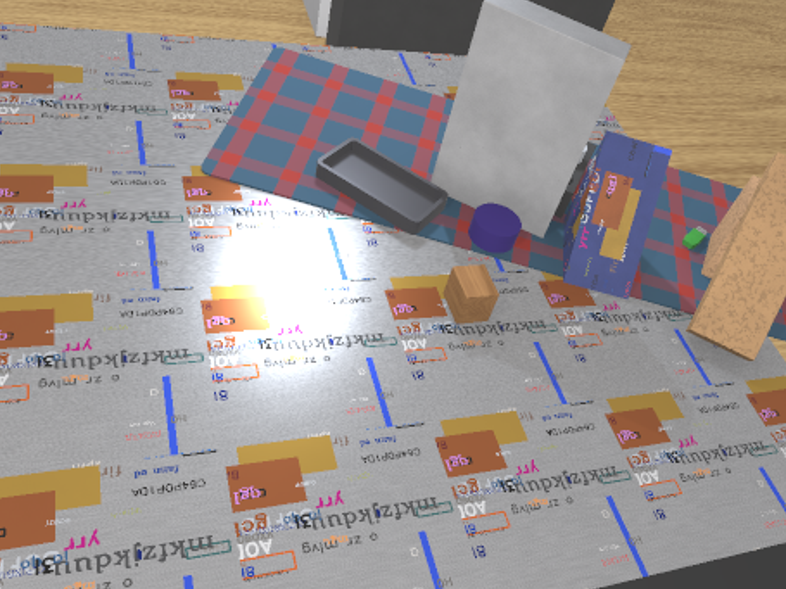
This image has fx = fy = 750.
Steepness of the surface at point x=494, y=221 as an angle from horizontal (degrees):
0 deg
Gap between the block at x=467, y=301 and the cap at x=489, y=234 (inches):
2.2 in
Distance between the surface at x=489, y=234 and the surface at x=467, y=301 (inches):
4.1 in
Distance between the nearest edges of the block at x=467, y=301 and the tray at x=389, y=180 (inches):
3.0 in
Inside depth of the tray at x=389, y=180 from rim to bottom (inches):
0.5 in
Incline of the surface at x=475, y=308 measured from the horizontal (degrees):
90 deg
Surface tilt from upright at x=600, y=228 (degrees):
41 deg
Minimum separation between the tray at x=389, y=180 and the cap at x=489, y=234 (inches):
1.3 in
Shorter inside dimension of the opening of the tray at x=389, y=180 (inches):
2.2 in
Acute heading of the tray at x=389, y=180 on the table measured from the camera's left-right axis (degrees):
34 deg
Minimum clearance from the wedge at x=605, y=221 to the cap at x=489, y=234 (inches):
2.1 in
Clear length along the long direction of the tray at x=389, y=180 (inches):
4.5 in
